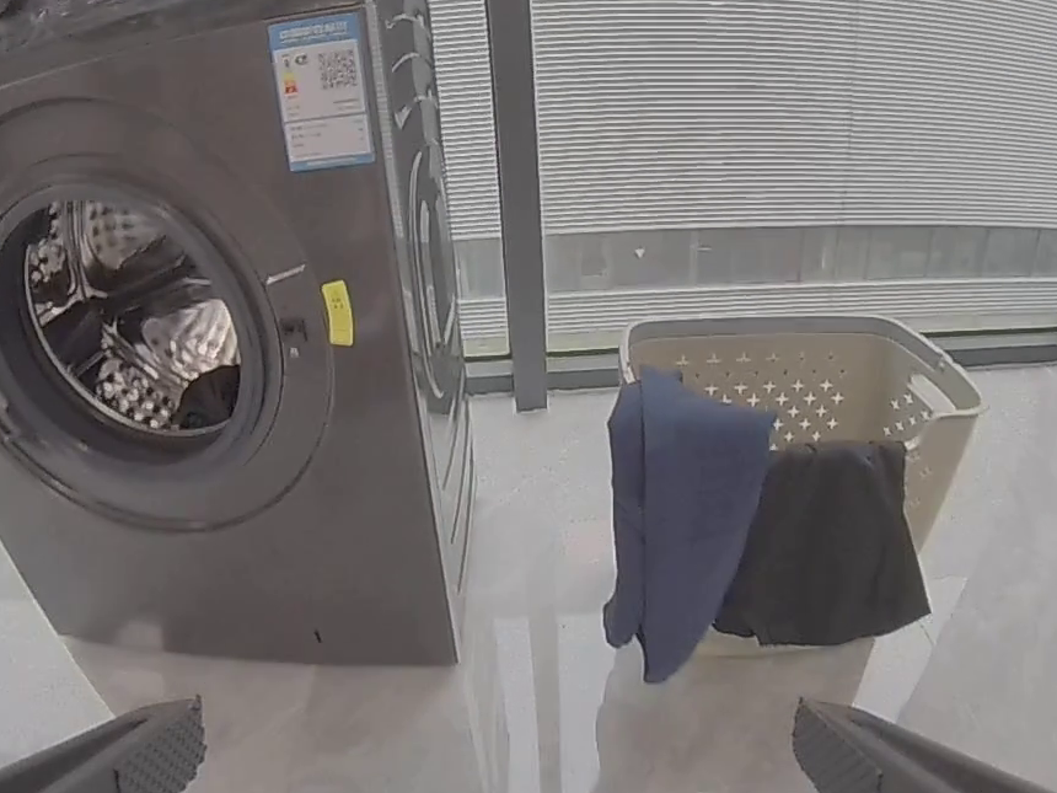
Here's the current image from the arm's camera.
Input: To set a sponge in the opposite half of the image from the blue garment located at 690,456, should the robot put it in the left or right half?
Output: left
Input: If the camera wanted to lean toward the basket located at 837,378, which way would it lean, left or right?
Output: right
